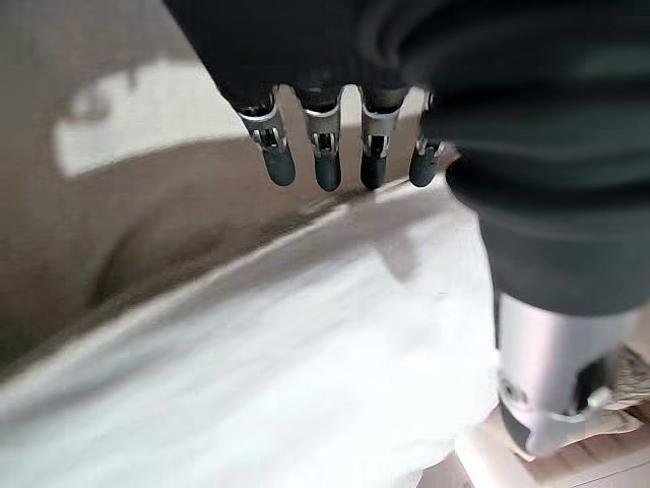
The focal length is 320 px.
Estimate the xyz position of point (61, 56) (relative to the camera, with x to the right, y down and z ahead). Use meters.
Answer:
(-0.168, -0.127, 0.195)

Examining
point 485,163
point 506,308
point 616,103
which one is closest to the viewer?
point 616,103

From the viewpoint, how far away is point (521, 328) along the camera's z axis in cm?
12.3

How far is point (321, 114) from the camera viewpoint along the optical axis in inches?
5.31

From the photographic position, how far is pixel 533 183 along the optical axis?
0.225 ft

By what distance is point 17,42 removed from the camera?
0.180 meters

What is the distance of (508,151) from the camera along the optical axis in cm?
6.3

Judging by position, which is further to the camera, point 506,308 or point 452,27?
point 506,308

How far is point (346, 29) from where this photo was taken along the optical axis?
66 mm

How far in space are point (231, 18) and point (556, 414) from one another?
0.202 metres

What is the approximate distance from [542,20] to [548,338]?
111 mm

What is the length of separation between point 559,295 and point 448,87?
0.073 metres

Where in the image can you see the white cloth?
(255, 386)

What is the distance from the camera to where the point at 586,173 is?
6.1cm

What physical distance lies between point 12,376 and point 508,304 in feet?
0.718

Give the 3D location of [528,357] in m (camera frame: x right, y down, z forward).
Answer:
(0.084, 0.041, 0.136)

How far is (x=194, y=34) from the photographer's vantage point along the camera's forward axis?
7.6 centimetres
